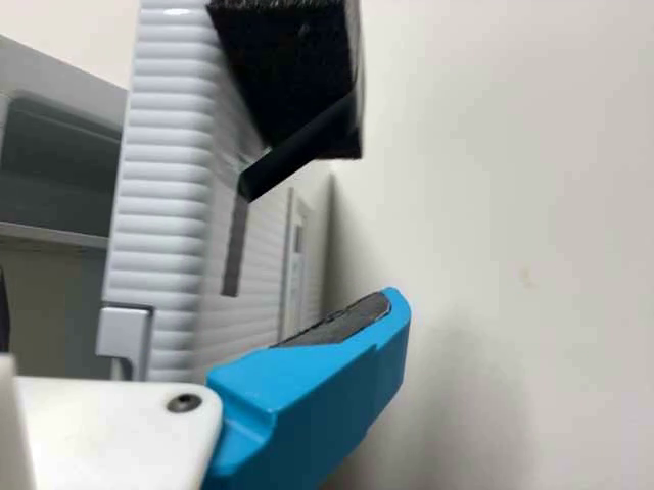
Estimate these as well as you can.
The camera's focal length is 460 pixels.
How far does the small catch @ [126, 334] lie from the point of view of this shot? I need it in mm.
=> 190 millimeters.
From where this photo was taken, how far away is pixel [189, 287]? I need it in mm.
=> 189 millimeters or so.
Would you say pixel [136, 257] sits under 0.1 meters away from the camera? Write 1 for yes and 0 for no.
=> 0
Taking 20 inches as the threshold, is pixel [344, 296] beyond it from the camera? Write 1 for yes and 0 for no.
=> 0
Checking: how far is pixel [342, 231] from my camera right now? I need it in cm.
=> 45.8 centimeters.
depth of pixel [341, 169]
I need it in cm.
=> Pixel [341, 169] sits about 47.7 centimeters away.
